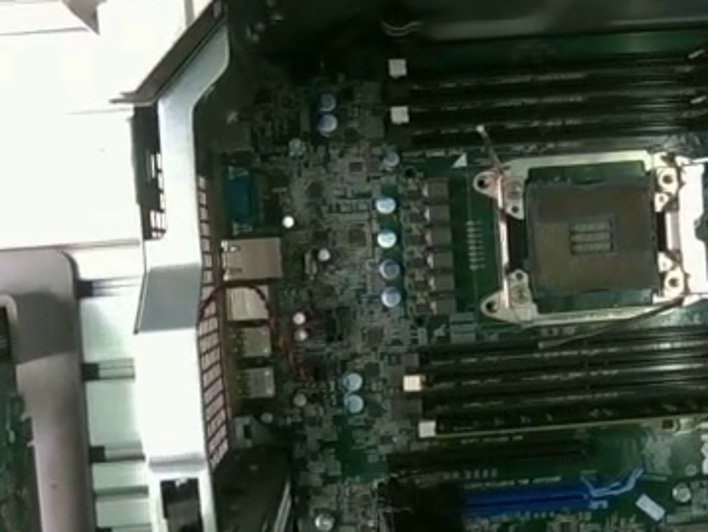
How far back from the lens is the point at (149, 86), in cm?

About 21.0 cm.

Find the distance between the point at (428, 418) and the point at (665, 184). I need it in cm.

About 14.9 cm.

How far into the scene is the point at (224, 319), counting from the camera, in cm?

About 32.2 cm.

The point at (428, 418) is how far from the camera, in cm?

About 34.0 cm.

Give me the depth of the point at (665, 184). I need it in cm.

About 34.5 cm.

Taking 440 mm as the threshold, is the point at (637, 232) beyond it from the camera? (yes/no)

No.

